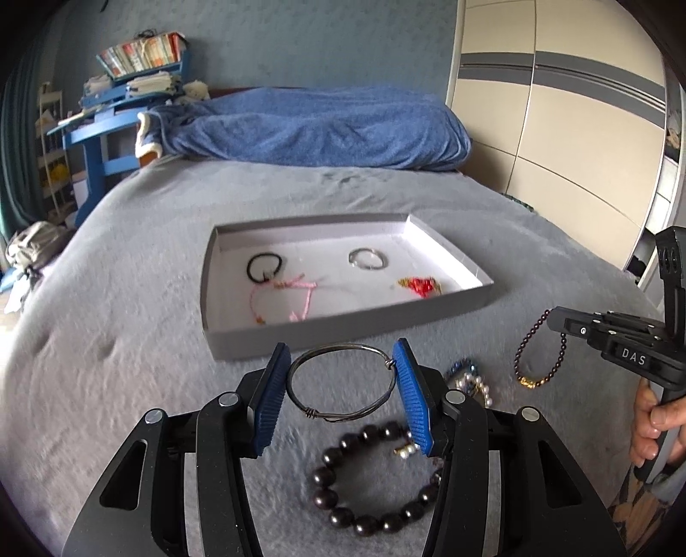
How far into the scene is point column 144, row 302, counting from the camera?
8.8 in
How far into the scene is the grey bedspread at column 128, row 342, counting from the camera?
7.1 in
How far into the scene is point column 522, row 412, counting from the camera?
2.4 in
How far into the scene is point column 449, row 251, counting from the camera?
13.1 in
How far into the scene is point column 524, row 104, counting from the camera?
40.1 in
How far into the scene is point column 414, row 336, counting from the camera?
9.3 in
Distance from camera to point column 449, row 383 minus distance to point column 377, row 440: what is it?
1.7 in
